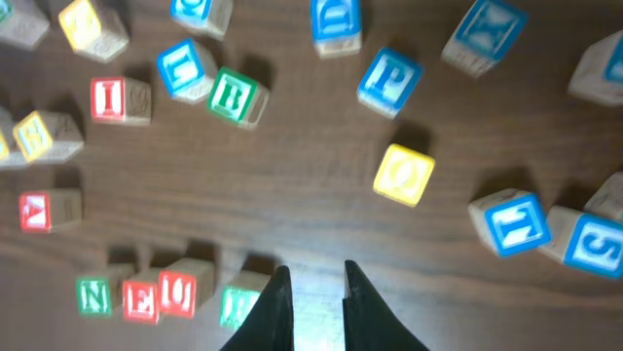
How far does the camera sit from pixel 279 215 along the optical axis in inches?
9.73

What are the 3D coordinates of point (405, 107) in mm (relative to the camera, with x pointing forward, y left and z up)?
(225, -69, 47)

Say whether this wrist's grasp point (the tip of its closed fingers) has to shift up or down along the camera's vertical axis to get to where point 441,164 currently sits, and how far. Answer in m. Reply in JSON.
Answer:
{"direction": "up", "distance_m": 0.042}

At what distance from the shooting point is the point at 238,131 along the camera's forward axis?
9.83 inches

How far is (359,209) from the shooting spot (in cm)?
23.5

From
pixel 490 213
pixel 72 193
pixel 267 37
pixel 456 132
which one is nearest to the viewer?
pixel 490 213

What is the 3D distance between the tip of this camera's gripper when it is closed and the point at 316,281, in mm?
157

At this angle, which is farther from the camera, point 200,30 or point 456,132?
point 200,30

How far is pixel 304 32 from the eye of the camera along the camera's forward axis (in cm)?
23.6

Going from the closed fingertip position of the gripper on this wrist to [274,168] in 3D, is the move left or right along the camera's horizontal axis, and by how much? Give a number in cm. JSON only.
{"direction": "left", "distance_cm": 2.6}

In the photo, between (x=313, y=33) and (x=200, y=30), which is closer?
(x=313, y=33)

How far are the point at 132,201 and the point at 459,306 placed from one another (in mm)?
274

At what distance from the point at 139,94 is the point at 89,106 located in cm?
6.4

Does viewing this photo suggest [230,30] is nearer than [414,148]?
No

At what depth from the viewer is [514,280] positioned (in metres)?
0.22

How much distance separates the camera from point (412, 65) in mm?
194

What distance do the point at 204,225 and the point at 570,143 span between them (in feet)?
0.89

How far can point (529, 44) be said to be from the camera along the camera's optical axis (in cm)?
20.8

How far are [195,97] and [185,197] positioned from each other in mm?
81

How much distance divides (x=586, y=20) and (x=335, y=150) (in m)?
0.18

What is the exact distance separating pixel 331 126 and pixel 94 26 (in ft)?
0.63

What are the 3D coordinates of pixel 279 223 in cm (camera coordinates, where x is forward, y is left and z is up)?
(24.8, 2.2, -3.9)

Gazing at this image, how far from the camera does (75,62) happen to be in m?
0.28

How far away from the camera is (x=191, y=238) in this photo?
0.862ft

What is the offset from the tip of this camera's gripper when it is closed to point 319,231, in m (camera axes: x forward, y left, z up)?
(0.147, -0.009, -0.009)

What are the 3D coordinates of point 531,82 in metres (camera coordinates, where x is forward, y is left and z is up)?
(0.209, -0.149, 0.061)

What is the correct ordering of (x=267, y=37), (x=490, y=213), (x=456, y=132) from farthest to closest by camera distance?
(x=267, y=37), (x=456, y=132), (x=490, y=213)
